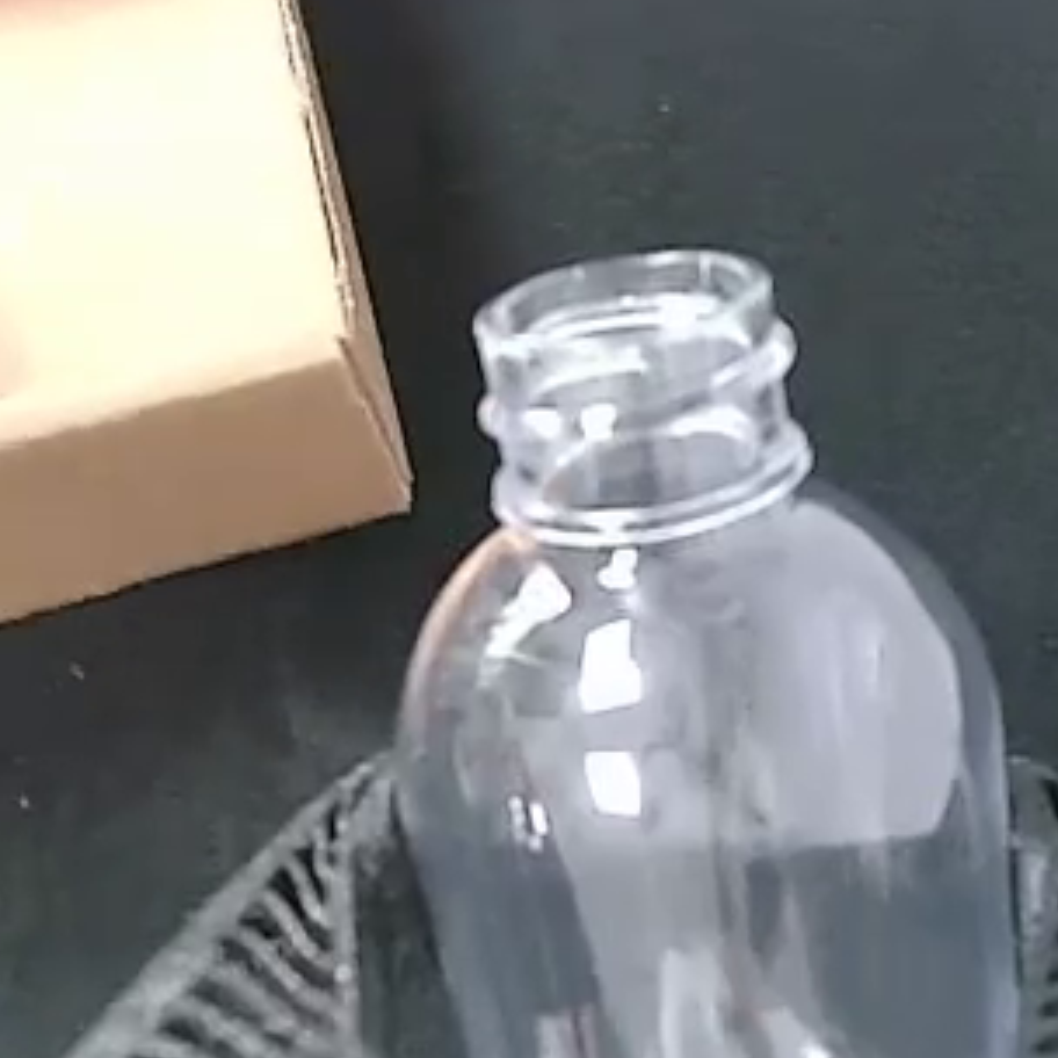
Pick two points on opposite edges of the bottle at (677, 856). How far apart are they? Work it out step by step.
Physical span ≈ 4.3 cm
Edge pixels: (418, 871), (1002, 838)
Span in pixels = √((1002 - 418)² + (871 - 838)²) = 585 px
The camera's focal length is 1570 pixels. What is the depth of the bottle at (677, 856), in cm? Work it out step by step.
Distance from the camera = focal length × physical span / span in pixels = 1570 × 4.3 / 585 = 11.5 cm
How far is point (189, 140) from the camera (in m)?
0.301
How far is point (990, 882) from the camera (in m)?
0.117
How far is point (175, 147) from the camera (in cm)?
30.0
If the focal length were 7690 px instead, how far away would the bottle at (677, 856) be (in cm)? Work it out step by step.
Distance from the camera = focal length × physical span / span in pixels = 7690 × 4.3 / 585 = 56.5 cm
